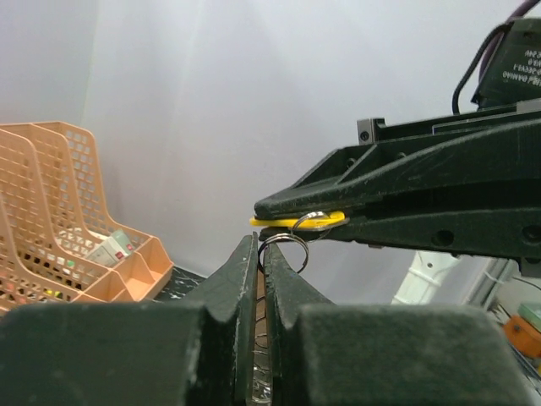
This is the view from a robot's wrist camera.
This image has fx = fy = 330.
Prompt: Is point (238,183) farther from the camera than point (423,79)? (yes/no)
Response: yes

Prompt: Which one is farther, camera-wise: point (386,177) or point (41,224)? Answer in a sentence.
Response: Of point (386,177) and point (41,224), the one farther from the camera is point (41,224).

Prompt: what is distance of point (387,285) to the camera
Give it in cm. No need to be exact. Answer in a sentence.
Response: As far as I can tell, point (387,285) is 81 centimetres from the camera.

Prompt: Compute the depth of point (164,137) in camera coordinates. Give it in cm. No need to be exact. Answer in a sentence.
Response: The distance from the camera to point (164,137) is 79 centimetres.

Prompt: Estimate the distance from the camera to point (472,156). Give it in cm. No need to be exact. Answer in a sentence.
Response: The range from the camera to point (472,156) is 13 centimetres.

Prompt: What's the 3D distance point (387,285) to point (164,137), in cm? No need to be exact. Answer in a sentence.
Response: The vector from point (387,285) to point (164,137) has a length of 65 centimetres.

